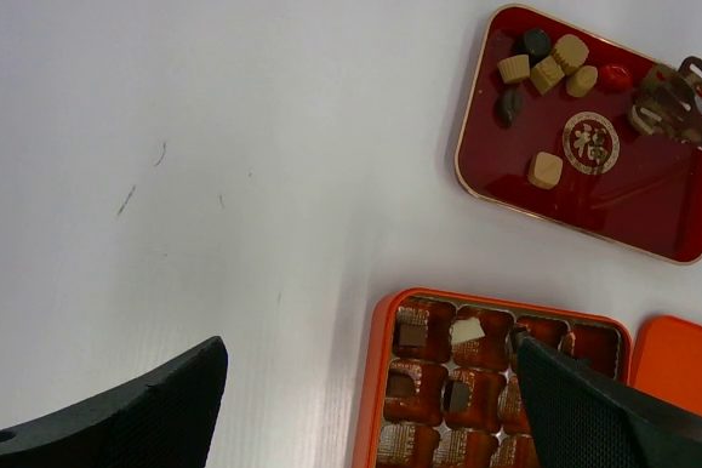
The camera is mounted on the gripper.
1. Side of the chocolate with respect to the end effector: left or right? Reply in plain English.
Right, judging by the image.
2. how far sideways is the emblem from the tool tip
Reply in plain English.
Roughly 0.185 m to the right for the emblem.
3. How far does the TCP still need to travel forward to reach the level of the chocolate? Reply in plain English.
Roughly 0.307 m.
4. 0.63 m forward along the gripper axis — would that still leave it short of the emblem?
No.
